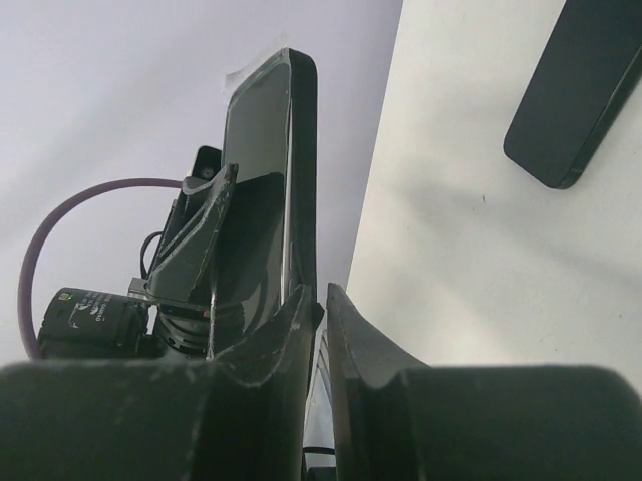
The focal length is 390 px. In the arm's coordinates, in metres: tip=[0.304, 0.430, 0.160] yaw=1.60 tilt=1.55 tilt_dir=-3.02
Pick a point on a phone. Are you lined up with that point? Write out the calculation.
Phone: at (589, 67)
Where the gripper would land, going straight down: (639, 326)
Offset right in the image ≈ 0.046 m, after correcting for the viewing angle (in raw pixels, the point is left of the landing spot)
Offset up in the image ≈ 0.132 m
Image right, in the arm's axes = (cos(yaw), sin(yaw)) = (cos(1.60), sin(1.60)) = (-0.029, 1.000)
Image up, in the arm's axes = (-sin(yaw), cos(yaw)) = (-1.000, -0.029)
Move = offset right × image right + offset up × image up = 0.046 × (-0.029, 1.000) + 0.132 × (-1.000, -0.029) = (-0.133, 0.042) m
Target = tip + move = (0.304, 0.430) + (-0.133, 0.042) = (0.171, 0.472) m
Length of the move = √((-0.133)² + 0.042²) = 0.139 m
Lined up (within 0.02 m)? 0.139 ≥ 0.02, so no
